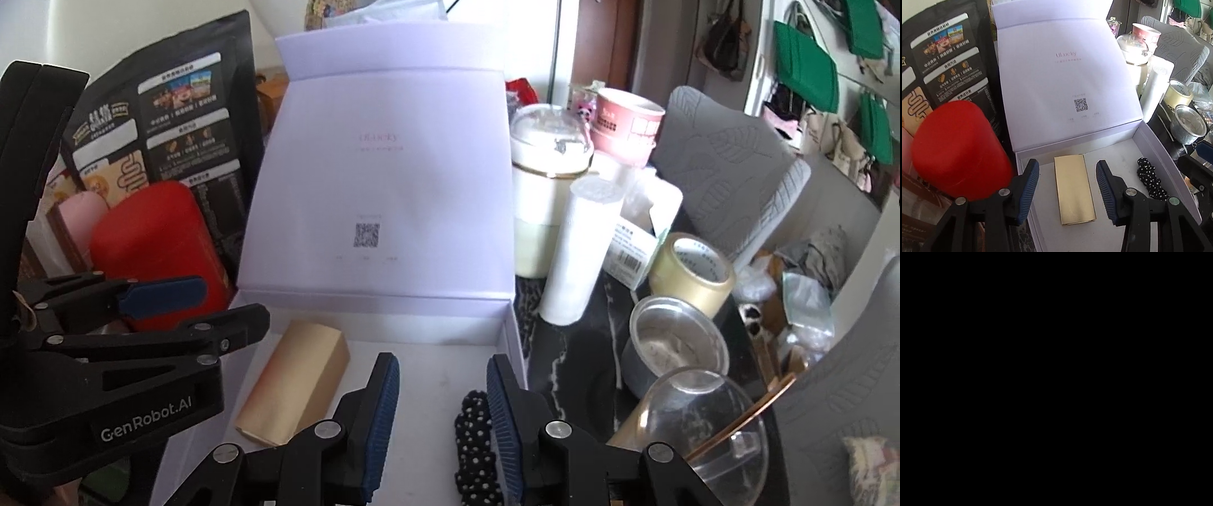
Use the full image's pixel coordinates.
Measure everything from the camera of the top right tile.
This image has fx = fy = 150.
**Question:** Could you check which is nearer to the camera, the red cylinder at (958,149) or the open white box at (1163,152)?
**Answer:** The red cylinder.

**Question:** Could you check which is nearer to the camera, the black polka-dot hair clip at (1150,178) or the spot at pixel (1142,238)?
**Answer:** The spot at pixel (1142,238).

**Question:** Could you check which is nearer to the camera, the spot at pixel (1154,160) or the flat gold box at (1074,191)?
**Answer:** The flat gold box at (1074,191).

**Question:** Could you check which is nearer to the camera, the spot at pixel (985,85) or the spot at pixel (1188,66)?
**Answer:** The spot at pixel (985,85).

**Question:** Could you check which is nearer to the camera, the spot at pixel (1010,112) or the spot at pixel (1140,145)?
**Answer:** The spot at pixel (1010,112).

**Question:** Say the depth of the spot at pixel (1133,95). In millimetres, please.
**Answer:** 240 millimeters.

